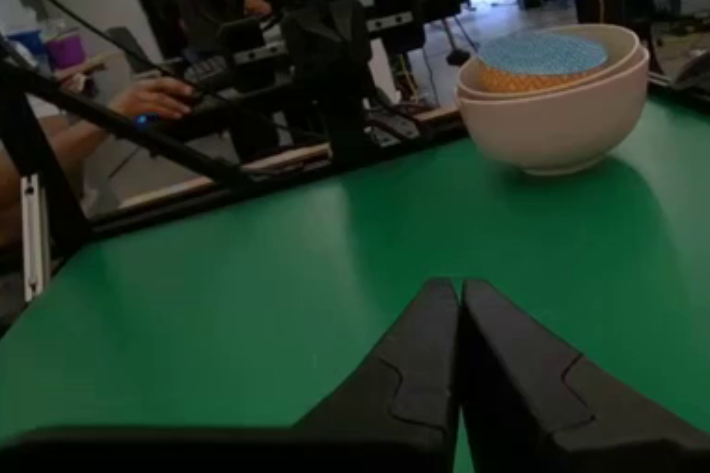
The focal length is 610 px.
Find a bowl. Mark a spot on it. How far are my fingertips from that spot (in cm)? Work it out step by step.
Where the fingertips would meet: at (454, 303), depth ≈ 10.9 cm
Bowl: at (548, 133), depth ≈ 51.5 cm
Forward = object depth − fingertip depth = 51.5 − 10.9 = 40.6 cm
Right of the fingertips ≈ 12.0 cm
Down from the fingertips ≈ -7.6 cm
Total distance = √(forward² + right² + down²) = √(40.6² + 12.0² + (-7.6)²) = 43.0 cm
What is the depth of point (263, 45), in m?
0.57
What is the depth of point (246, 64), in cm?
56.2
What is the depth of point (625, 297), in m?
0.38
